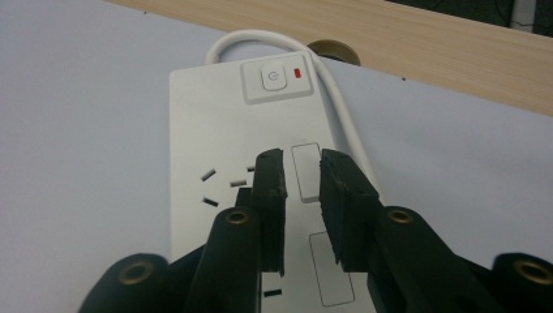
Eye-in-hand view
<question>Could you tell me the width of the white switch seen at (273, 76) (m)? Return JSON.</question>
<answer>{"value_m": 0.012}</answer>
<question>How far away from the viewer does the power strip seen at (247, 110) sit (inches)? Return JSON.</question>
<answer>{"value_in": 6.1}</answer>
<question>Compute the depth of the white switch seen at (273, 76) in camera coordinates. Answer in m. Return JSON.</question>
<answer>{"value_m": 0.159}</answer>
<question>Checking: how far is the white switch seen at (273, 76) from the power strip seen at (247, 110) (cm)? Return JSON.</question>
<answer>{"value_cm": 2.5}</answer>
